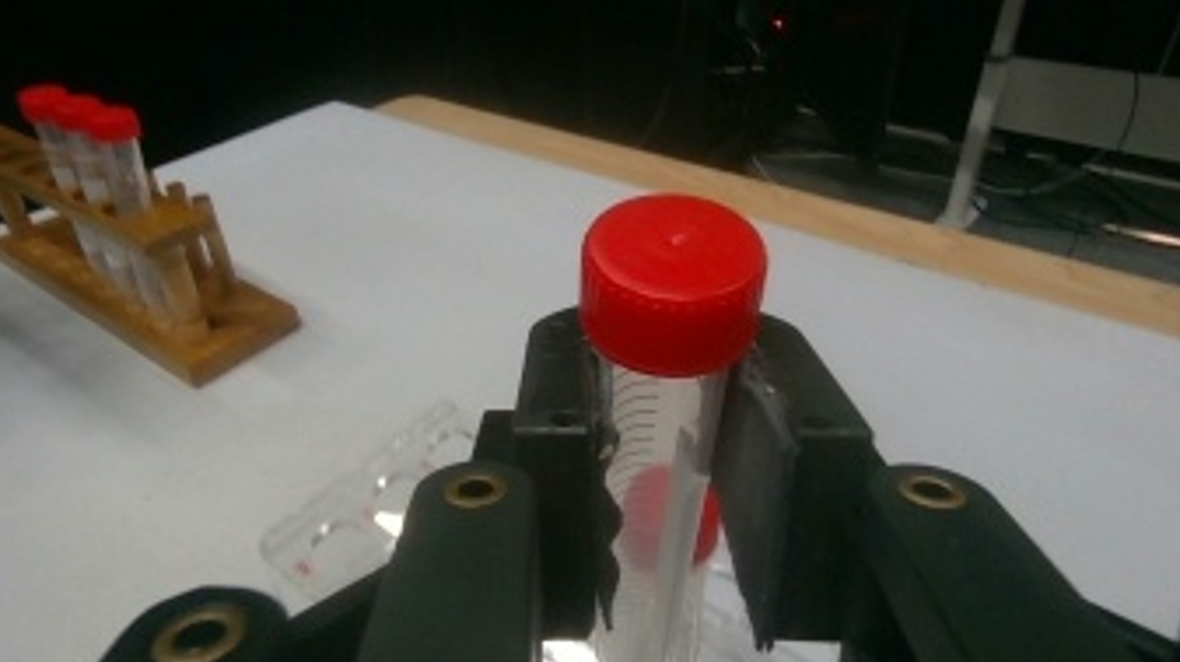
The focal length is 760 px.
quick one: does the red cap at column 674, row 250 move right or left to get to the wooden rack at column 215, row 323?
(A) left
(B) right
A
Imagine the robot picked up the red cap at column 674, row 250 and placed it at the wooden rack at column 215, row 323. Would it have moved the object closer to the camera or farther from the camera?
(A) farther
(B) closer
A
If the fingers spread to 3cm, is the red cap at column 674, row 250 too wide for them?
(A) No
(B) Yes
A
